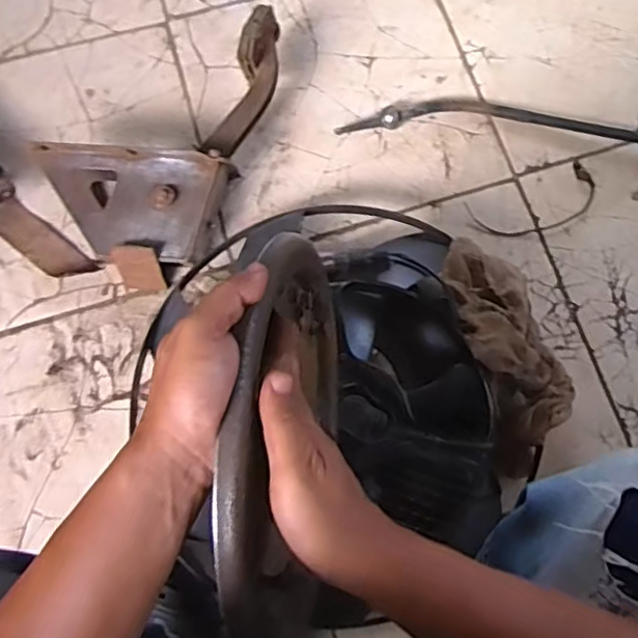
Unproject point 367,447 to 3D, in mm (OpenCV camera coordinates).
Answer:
(50, 126, 647)

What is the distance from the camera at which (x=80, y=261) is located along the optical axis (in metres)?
0.846

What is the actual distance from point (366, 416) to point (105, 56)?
2.132ft

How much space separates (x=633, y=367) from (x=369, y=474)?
0.363 m

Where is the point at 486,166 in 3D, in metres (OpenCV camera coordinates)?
(0.231, -0.211, 0.852)

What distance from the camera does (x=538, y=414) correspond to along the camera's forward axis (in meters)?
0.705

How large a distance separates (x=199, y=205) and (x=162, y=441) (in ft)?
1.637

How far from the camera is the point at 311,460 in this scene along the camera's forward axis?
1.171 ft

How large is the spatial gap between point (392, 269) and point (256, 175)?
23.8 centimetres

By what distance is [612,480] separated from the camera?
39.5cm

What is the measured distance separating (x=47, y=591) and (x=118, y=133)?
0.704 meters

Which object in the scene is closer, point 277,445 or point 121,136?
point 277,445

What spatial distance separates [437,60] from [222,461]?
73.2 cm

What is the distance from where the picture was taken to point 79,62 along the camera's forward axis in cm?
92.5

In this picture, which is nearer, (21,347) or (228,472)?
(228,472)

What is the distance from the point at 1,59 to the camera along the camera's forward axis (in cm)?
93.4

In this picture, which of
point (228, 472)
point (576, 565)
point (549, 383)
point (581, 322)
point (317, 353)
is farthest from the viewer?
point (581, 322)

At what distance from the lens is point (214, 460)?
1.174 ft

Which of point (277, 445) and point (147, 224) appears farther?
point (147, 224)

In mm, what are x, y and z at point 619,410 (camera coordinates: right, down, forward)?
(370, 113, 764)

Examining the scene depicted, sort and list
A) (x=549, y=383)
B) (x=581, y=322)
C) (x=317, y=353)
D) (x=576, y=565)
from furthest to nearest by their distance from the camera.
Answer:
(x=581, y=322), (x=549, y=383), (x=317, y=353), (x=576, y=565)

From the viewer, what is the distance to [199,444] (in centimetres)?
35.3

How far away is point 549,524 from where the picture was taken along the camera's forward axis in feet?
1.384
